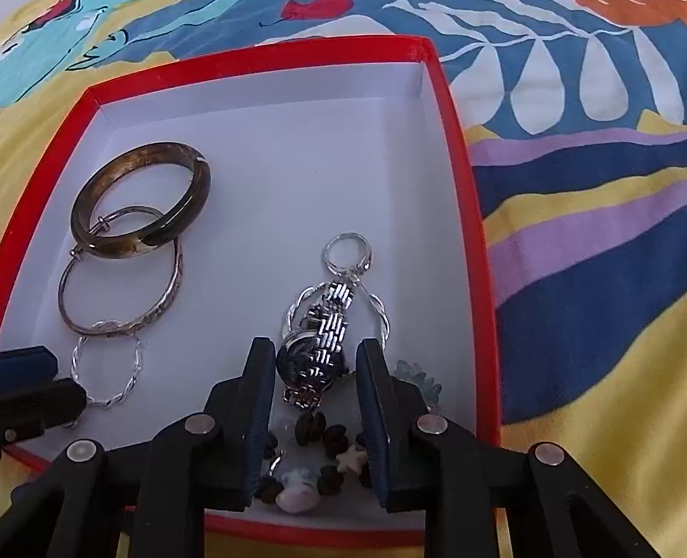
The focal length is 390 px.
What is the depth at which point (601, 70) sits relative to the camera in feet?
0.640

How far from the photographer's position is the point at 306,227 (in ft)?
0.540

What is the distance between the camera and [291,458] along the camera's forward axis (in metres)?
0.119

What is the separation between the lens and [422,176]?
6.63 inches

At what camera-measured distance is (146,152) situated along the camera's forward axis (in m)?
0.187

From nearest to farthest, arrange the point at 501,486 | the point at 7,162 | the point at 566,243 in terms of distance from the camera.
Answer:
the point at 501,486 < the point at 566,243 < the point at 7,162

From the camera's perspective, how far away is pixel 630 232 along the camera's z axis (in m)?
0.137

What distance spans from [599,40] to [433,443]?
31.0cm

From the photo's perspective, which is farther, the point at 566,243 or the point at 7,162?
the point at 7,162

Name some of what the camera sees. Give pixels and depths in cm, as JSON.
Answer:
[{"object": "silver watch", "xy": [316, 357], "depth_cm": 13.0}]

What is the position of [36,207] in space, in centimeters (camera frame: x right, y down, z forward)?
(-15.9, -3.4, 15.5)

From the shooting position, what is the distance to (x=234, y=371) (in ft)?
0.455

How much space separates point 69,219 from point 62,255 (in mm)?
24

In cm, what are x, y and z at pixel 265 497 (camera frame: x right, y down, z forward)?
(-2.4, 7.1, 11.1)

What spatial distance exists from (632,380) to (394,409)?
0.096 meters

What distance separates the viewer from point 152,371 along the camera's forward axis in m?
0.140

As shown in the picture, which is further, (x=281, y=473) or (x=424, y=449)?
(x=281, y=473)

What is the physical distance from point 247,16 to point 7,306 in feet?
0.945
